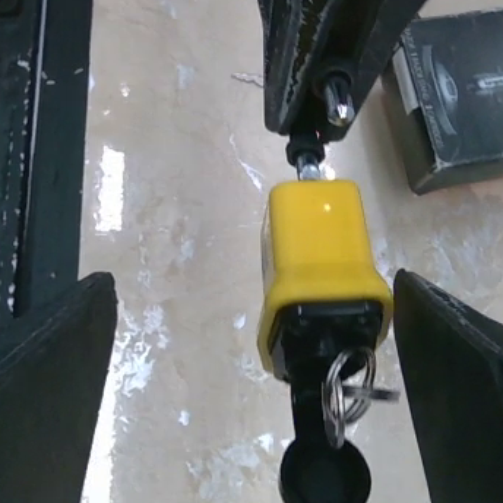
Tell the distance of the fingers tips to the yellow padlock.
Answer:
2.7 centimeters
